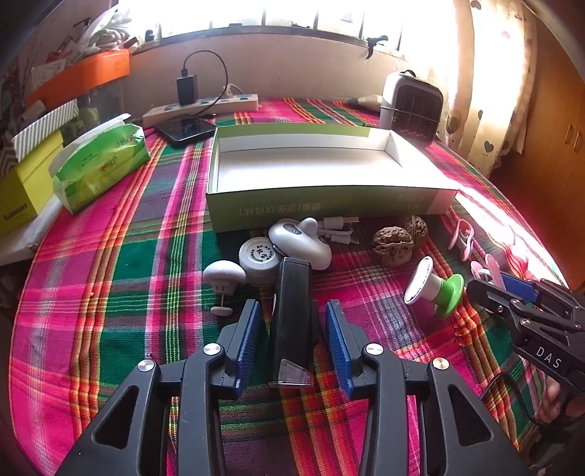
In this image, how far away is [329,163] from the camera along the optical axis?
250mm

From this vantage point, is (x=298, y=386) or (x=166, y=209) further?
(x=166, y=209)

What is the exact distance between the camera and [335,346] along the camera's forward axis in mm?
92

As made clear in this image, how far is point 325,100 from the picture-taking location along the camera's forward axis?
20.71 inches

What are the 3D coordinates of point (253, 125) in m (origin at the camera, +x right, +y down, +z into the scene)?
(-0.046, -0.147, 0.238)

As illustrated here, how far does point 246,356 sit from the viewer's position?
0.268 ft

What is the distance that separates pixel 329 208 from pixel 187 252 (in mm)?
111

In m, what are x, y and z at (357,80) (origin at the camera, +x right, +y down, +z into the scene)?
(0.195, -0.502, 0.514)

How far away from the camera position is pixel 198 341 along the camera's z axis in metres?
0.112

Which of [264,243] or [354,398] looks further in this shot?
[264,243]

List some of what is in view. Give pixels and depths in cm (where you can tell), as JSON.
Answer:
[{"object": "open green-and-white box", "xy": [322, 205], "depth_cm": 16.5}, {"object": "white mouse-like gadget", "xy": [300, 244], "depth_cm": 13.4}, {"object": "green-and-white spool", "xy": [435, 289], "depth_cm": 11.9}, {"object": "green tissue pack", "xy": [99, 165]}, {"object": "power strip", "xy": [199, 106], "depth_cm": 36.2}, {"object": "round white cap", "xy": [258, 258], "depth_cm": 13.2}]

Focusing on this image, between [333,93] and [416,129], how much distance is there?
34.5cm

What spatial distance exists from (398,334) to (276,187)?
124 millimetres

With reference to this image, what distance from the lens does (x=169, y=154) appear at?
254 millimetres

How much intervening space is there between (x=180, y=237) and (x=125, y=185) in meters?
0.137

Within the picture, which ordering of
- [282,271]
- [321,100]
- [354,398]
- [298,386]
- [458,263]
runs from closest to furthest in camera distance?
[354,398]
[298,386]
[282,271]
[458,263]
[321,100]

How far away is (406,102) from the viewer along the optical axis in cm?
28.6

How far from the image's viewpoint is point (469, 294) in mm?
137
